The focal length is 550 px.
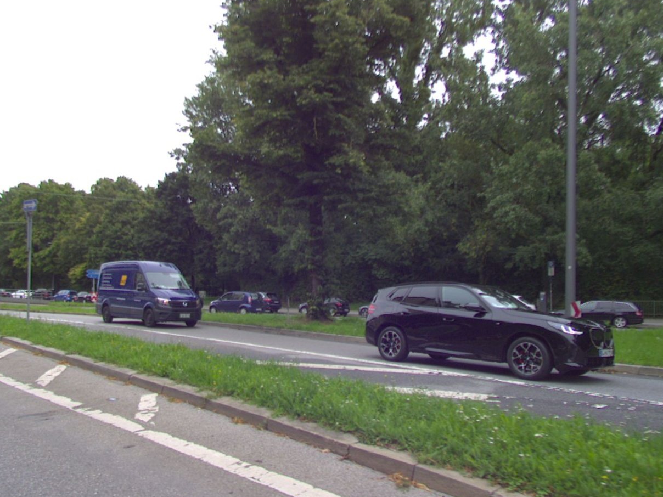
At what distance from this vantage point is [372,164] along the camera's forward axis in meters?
20.4

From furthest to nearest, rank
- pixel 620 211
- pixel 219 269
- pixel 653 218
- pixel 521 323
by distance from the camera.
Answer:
1. pixel 219 269
2. pixel 620 211
3. pixel 653 218
4. pixel 521 323

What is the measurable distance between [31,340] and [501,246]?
40.0 meters

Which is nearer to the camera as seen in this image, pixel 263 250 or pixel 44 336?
pixel 44 336

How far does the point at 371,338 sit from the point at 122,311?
42.4 ft

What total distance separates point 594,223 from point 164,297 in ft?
109

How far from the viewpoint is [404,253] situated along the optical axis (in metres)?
49.2

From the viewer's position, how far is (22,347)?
11115 mm

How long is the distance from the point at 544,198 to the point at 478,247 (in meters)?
6.67

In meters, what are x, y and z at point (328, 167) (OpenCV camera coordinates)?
(-0.16, -2.93, 20.60)

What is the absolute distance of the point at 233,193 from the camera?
55565 millimetres

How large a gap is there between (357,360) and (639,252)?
99.0 ft

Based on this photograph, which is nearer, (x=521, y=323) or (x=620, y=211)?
(x=521, y=323)

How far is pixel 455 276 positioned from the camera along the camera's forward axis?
164 ft

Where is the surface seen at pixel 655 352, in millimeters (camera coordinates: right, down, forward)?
(6597, 2094, 12090)

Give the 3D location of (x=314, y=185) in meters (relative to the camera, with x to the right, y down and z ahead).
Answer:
(-0.65, -2.27, 20.53)

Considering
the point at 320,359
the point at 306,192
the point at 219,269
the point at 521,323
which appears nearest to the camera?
the point at 521,323

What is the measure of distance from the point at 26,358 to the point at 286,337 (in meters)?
8.80

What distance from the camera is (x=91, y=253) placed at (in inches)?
2727

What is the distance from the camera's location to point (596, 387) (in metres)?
8.90

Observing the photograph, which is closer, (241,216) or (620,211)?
(620,211)

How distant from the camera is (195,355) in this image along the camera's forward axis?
324 inches

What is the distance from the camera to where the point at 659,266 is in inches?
1435
